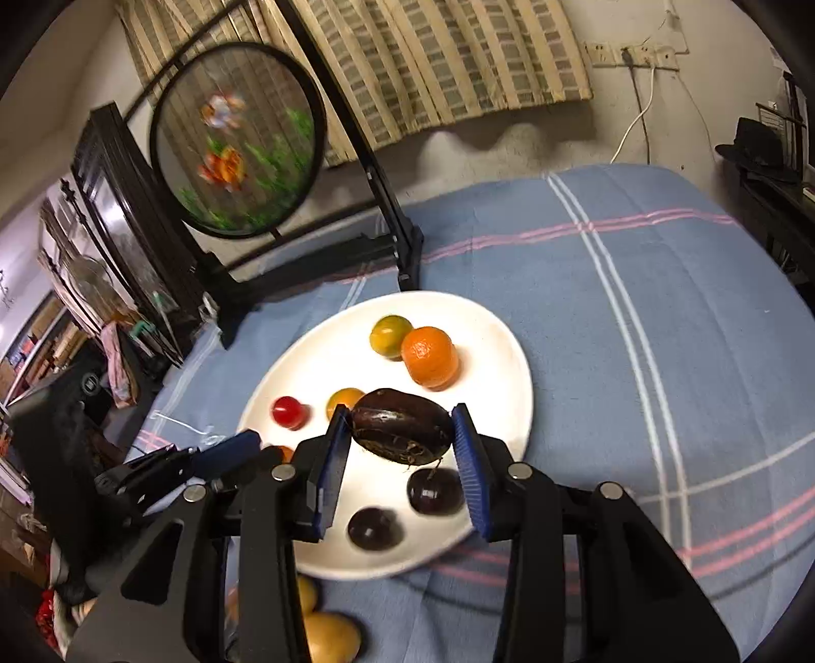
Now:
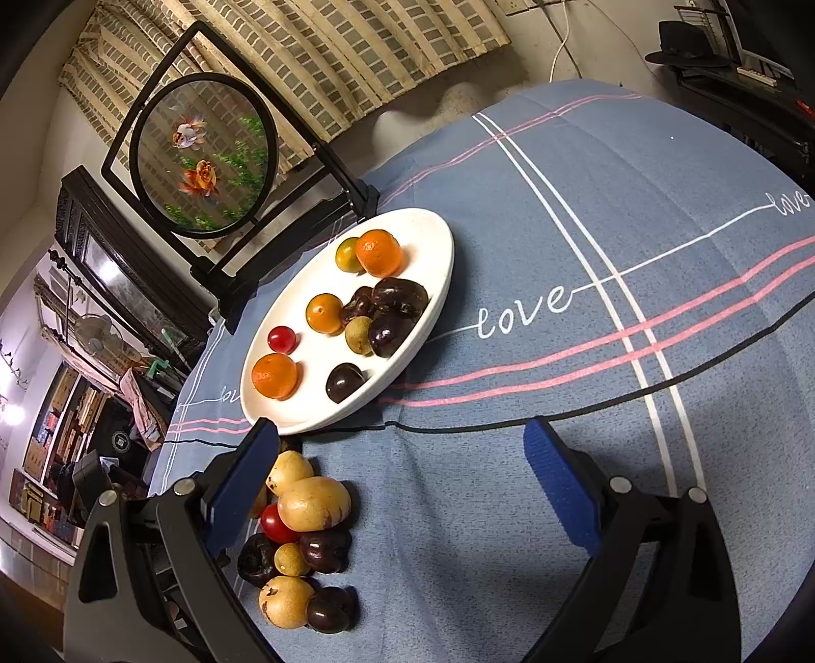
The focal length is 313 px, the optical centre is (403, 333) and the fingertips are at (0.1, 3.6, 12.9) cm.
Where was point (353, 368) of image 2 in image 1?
[384, 521]
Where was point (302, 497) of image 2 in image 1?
[323, 645]
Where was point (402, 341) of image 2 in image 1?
[448, 514]
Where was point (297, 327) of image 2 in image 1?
[309, 399]
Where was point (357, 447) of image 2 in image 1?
[372, 590]
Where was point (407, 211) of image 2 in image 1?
[469, 306]
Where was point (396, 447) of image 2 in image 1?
[421, 618]
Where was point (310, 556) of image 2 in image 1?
out of view
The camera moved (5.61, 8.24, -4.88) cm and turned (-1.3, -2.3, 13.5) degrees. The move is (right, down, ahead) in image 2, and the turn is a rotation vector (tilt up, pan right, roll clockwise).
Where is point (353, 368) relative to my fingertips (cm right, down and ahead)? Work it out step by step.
Same point in image 1: (384, 521)
Lens distortion: too large to triangulate
Depth: about 21.5 cm
Right of the camera = (x - centre x) * depth / focal length = (353 - 403) * 21.5 / 313 = -3.4 cm
Down from the camera = (y - centre y) * depth / focal length = (368 - 333) * 21.5 / 313 = 2.4 cm
From the fingertips = (right, down, depth) - fingertips = (-3.4, 2.4, 21.5) - (0.1, 3.6, 12.9) = (-3.5, -1.2, 8.6) cm
Between the fingers? no
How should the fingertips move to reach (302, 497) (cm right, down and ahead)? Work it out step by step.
Same point in image 1: (323, 645)
Lens distortion: too large to triangulate
Depth: about 15.4 cm
Right of the camera: about -5.7 cm
Down from the camera: about 9.3 cm
From the fingertips = (right, down, depth) - fingertips = (-5.7, 9.3, 15.4) - (0.1, 3.6, 12.9) = (-5.8, 5.7, 2.5) cm
Between the fingers? no
